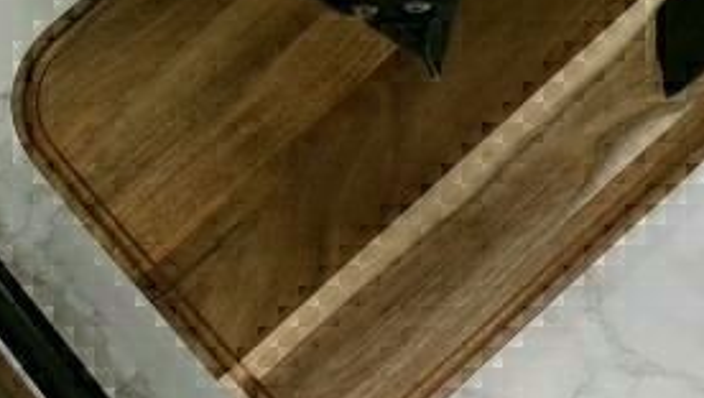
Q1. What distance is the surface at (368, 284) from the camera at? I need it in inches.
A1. Around 16.7 in.

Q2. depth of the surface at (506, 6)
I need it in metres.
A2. Somewhere near 0.444 m.

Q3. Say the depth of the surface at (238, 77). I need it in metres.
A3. Its depth is about 0.455 m.

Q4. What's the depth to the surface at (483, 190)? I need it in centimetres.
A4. 42.8 cm or so.

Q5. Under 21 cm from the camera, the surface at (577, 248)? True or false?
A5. False.

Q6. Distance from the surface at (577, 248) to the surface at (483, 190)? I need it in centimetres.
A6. 6.0 cm or so.

